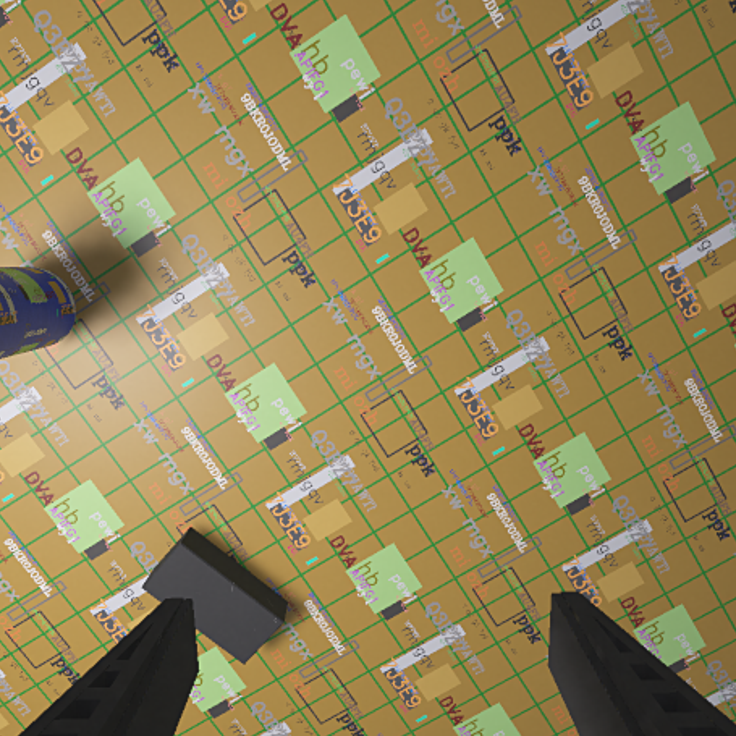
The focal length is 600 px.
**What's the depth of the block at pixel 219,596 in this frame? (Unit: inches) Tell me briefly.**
It's roughly 16.2 inches from the lens.

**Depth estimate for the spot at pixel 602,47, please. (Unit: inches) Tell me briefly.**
Estimated at 15.4 inches.

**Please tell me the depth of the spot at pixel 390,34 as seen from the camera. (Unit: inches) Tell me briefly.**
The spot at pixel 390,34 sits about 15.2 inches away.

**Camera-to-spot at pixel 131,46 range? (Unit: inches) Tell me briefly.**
About 15.0 inches from the camera.

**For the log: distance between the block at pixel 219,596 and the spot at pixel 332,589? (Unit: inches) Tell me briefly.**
About 3.3 inches apart.

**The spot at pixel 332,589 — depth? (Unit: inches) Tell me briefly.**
17.5 inches.

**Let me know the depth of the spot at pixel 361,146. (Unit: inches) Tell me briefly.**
15.6 inches.

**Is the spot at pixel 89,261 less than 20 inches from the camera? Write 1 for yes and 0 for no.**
1

